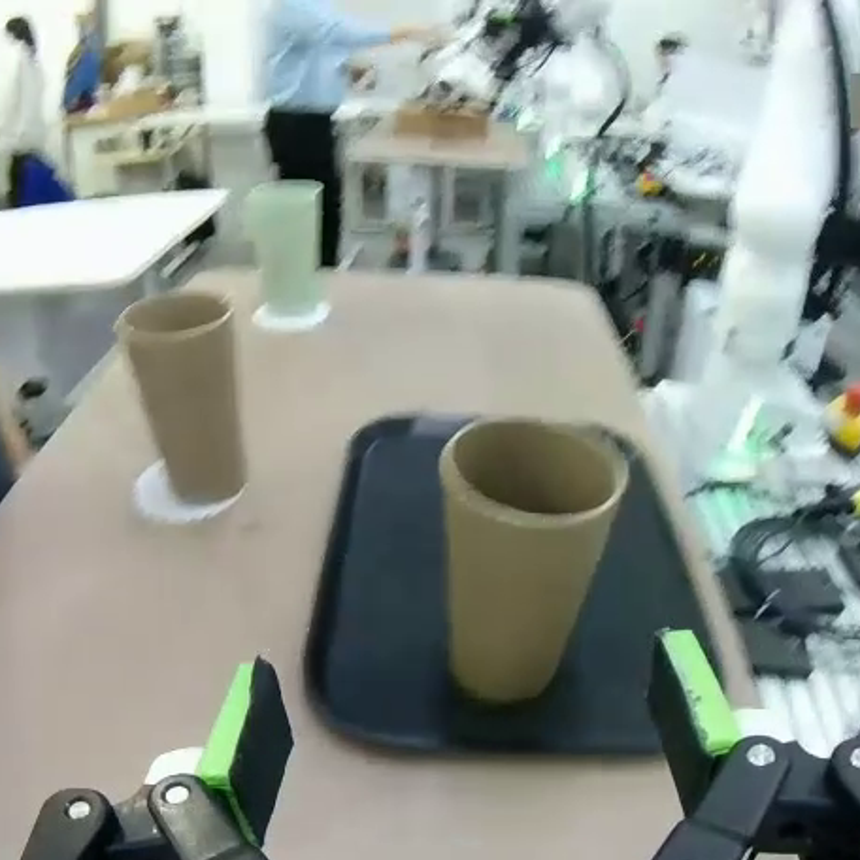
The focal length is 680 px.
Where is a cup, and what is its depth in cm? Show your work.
Position in the image: (530, 489)
Endpoints: (447, 562), (596, 562)
Size in the image = 596 − 447 = 149 px
Actual size ≈ 7.4 cm
Depth = focal length × actual size / size in the image = 680 × 7.4 / 149 = 33.8 cm
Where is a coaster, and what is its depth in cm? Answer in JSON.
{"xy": [159, 504], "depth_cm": 53.4}
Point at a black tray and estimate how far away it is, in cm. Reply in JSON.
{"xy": [380, 687], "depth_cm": 40.0}
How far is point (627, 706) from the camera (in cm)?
39.0
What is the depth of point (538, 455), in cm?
36.2
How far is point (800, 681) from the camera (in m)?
0.569
